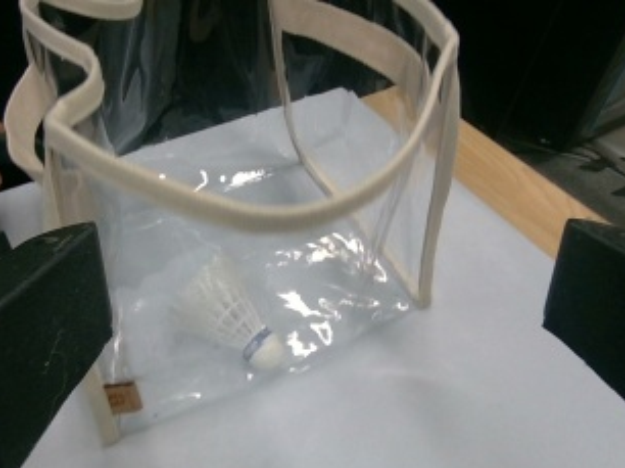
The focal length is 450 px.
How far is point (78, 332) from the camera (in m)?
0.077
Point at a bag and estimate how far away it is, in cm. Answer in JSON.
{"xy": [250, 119], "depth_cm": 52.6}
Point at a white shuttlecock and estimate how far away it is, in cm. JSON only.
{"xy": [213, 307], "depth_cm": 35.1}
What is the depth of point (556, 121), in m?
1.442
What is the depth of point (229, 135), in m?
0.507
